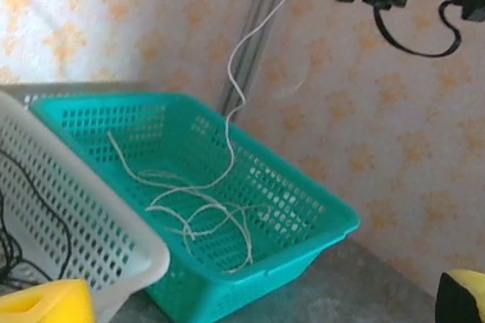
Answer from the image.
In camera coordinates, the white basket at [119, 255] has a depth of 0.447 meters.
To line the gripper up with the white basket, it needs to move 0.133 meters to the left.
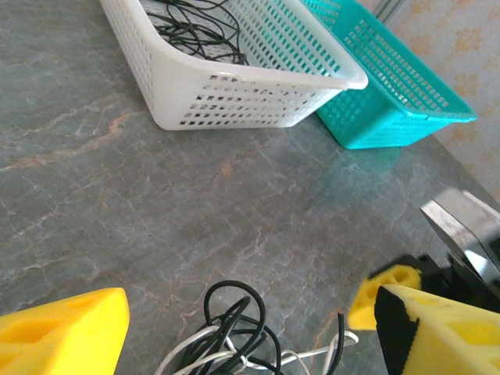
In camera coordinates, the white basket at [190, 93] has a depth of 0.251 meters.
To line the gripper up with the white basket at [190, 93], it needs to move 0.050 meters to the left.
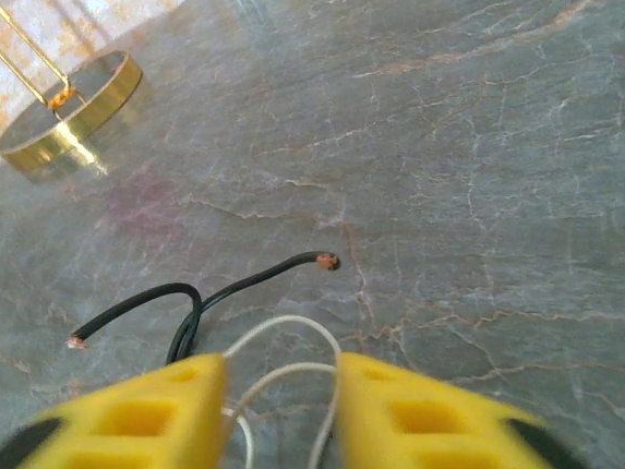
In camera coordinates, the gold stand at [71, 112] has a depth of 0.365 meters.
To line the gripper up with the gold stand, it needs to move 0.180 meters to the left.
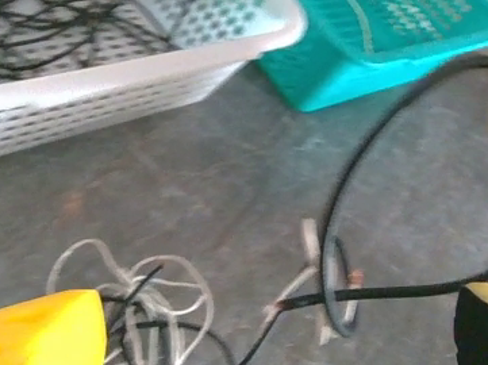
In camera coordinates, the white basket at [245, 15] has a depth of 0.400 meters.
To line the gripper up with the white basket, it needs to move 0.025 meters to the left.
